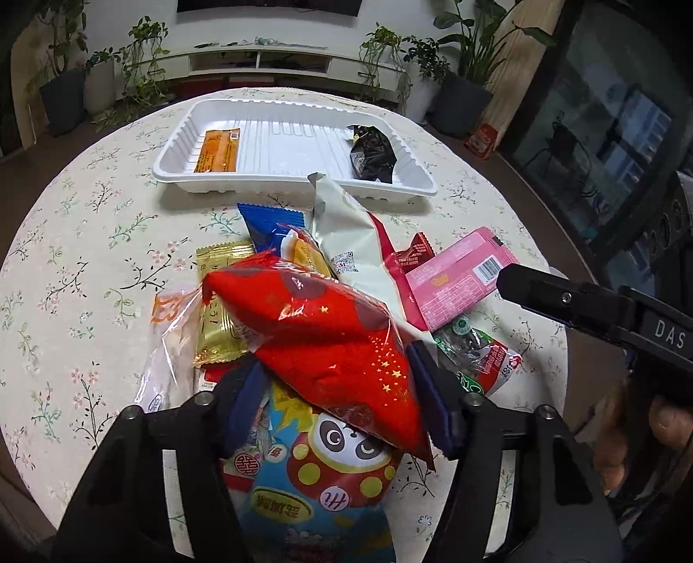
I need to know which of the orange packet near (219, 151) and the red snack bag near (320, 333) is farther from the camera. The orange packet is further away.
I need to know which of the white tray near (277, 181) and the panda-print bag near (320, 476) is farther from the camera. The white tray is further away.
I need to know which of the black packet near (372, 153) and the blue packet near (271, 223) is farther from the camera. The black packet is further away.
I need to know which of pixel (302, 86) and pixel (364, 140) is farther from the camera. Pixel (302, 86) is further away.
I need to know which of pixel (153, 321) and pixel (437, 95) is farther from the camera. Pixel (437, 95) is further away.
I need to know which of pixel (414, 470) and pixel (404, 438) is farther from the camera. Pixel (414, 470) is further away.
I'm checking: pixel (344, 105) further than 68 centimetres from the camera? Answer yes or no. No
